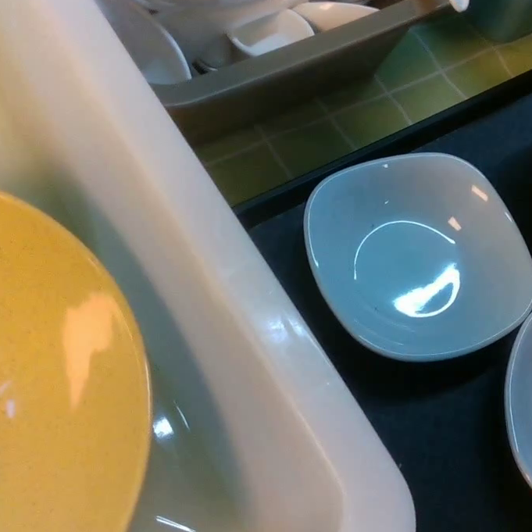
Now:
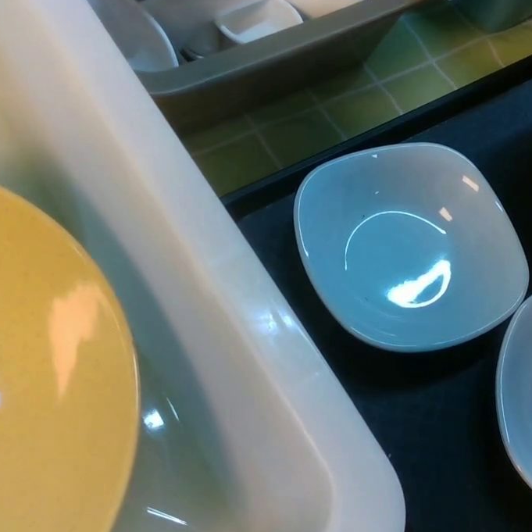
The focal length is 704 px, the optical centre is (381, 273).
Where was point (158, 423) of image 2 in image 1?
[168, 431]
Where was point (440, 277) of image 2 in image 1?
[448, 286]
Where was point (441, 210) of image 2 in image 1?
[450, 220]
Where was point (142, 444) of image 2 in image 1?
[153, 454]
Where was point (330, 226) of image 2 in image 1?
[340, 235]
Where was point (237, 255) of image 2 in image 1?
[249, 266]
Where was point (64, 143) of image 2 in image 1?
[78, 154]
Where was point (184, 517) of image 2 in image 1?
[193, 525]
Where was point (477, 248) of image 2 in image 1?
[486, 258]
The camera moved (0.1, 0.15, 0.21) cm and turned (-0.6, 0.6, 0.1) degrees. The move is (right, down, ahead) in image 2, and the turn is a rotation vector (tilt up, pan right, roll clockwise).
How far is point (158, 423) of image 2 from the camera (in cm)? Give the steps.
In image 1: (168, 431)
Lens distortion: small
Without the rotation = (168, 431) rotated by (0.6, -0.6, -0.1) degrees = (161, 424)
Shift in x = 161 - 158 = 3 px, too small to triangulate
Depth by eye: about 35.2 cm
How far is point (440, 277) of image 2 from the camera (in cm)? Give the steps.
In image 1: (448, 286)
Lens distortion: small
Without the rotation = (448, 286) rotated by (0.6, -0.6, -0.1) degrees = (441, 279)
Shift in y = 279 - 277 = 2 px, too small to triangulate
Depth by eye: about 42.1 cm
